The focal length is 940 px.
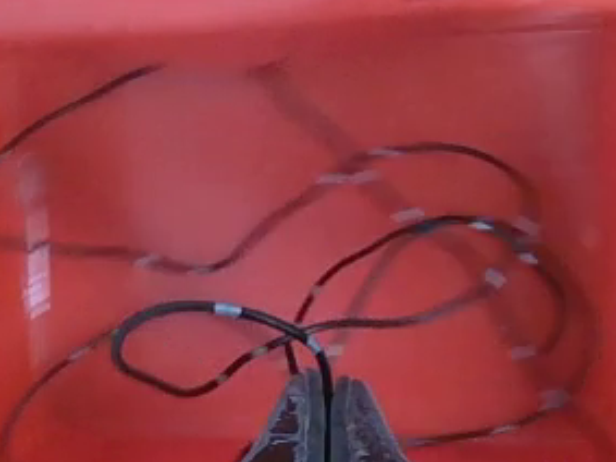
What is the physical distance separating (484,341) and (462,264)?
0.02 metres

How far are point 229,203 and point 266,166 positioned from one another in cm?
1.3

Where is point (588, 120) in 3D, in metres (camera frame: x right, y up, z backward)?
(0.064, 0.025, -0.214)

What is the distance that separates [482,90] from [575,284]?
1.99 inches

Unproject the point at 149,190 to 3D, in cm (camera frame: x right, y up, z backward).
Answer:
(-3.9, 1.0, -23.7)

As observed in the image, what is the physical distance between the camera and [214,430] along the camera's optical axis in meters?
0.24

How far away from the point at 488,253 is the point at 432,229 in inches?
0.58

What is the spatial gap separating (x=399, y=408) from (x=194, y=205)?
7.2 centimetres

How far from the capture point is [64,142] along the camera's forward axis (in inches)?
9.39

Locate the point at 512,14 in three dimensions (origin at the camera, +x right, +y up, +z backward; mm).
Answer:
(32, 33, -146)

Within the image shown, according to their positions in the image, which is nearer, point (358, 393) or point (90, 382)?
point (358, 393)

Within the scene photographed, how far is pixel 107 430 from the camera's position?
0.25 metres

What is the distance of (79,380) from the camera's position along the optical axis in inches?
9.80

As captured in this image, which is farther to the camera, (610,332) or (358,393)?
(610,332)

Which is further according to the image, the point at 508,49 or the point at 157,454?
the point at 157,454

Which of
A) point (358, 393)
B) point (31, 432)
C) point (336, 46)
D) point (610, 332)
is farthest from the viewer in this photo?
point (31, 432)

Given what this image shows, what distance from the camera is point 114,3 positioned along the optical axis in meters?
0.15

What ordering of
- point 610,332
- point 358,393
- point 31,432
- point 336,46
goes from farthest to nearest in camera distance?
point 31,432, point 336,46, point 610,332, point 358,393

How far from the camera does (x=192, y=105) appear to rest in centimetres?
23.1

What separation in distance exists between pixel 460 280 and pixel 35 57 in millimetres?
116

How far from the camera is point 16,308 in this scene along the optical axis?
0.24 meters

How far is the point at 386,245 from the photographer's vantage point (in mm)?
228

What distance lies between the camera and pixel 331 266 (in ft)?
0.76
